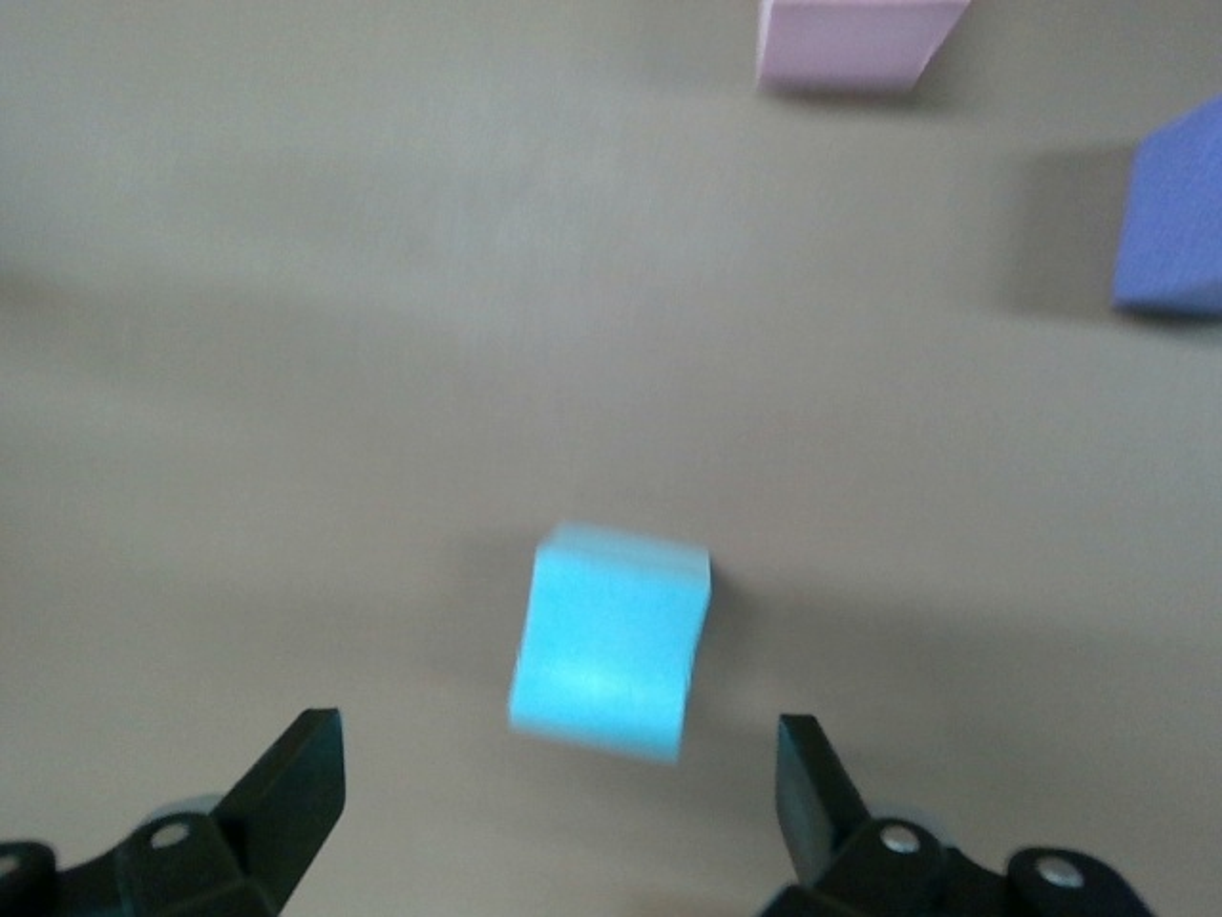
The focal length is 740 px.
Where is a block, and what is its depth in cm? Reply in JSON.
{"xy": [617, 610], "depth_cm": 25.0}
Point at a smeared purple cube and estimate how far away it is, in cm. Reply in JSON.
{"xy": [833, 46], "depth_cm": 25.0}
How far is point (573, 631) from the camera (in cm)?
25.2
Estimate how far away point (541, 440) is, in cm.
30.8
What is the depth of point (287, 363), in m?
0.317
